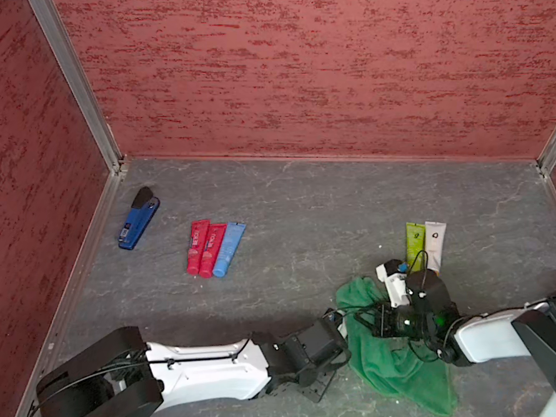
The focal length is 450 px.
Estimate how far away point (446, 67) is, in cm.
103.5
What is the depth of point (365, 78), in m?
1.056
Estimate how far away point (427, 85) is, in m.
1.074
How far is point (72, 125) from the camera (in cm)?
107.3
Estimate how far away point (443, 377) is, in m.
0.858
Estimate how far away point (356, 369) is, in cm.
86.9
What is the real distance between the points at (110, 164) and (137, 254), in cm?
33.3
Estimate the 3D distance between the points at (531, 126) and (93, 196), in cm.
116.2
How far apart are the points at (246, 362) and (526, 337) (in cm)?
33.9
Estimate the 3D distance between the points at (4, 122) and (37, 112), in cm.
11.1
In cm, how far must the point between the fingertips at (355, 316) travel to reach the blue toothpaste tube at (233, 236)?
33.8
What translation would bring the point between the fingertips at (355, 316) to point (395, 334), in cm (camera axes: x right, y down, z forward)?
6.6, 1.1, -9.1
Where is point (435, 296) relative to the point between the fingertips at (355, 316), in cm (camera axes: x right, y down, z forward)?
11.8, -7.9, -18.1
